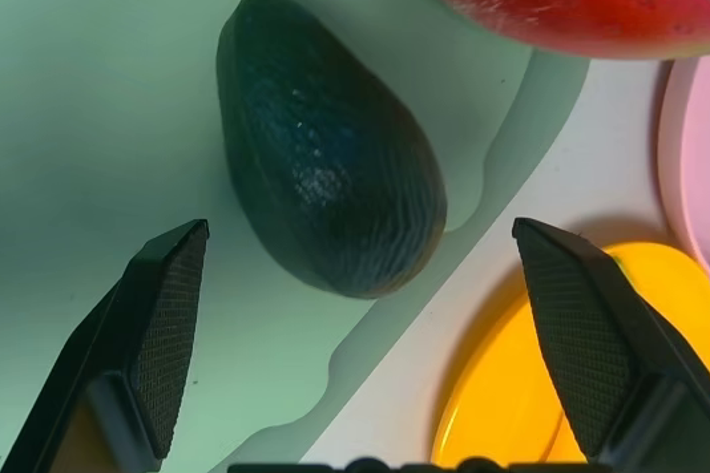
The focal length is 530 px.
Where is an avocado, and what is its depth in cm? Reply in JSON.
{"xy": [326, 161], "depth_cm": 14.8}
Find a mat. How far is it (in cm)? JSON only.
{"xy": [33, 85], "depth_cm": 14.9}
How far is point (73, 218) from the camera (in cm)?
16.0
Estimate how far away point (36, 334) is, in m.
0.162
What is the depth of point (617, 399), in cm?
8.3
